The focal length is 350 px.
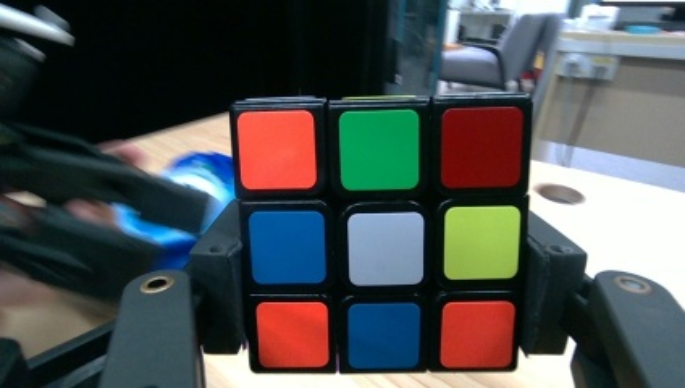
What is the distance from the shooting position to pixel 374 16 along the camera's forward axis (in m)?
1.33

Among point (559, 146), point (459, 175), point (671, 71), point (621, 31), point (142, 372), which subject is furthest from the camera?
point (559, 146)

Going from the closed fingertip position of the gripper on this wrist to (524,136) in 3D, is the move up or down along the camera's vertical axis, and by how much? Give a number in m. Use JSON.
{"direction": "up", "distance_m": 0.018}

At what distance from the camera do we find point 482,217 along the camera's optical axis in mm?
72

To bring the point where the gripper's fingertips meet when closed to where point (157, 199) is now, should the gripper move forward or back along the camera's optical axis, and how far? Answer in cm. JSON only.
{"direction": "forward", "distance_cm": 6.4}

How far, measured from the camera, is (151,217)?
0.589 feet

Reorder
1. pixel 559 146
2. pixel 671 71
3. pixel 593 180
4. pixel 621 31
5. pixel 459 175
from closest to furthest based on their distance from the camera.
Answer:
pixel 459 175 → pixel 593 180 → pixel 671 71 → pixel 621 31 → pixel 559 146

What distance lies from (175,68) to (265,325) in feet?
4.29

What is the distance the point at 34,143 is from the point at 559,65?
1573mm

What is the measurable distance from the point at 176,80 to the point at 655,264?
129.8 centimetres

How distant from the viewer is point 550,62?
53.61 inches

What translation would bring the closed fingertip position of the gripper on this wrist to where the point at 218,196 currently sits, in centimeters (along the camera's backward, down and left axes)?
(-21.0, -0.4, 12.1)

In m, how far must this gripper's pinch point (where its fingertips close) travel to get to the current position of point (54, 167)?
0.15

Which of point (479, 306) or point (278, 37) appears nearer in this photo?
point (479, 306)

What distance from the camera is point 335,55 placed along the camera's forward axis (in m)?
1.45

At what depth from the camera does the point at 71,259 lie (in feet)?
0.39

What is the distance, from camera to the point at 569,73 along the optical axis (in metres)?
1.31

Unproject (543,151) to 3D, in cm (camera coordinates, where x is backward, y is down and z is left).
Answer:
(-152.9, -18.7, -88.5)

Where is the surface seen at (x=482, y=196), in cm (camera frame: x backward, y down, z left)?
(-7.1, 0.1, -2.9)

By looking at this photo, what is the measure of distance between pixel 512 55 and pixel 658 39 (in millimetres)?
2155

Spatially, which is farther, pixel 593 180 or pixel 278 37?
pixel 278 37

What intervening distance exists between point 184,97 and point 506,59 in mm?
2888

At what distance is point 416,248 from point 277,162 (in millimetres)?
34

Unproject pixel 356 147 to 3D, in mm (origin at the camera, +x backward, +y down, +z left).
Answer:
(-70, -9, -3)

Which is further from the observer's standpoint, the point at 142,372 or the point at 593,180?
the point at 593,180

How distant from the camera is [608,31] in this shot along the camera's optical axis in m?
1.27

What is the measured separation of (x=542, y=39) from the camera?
318.9 centimetres
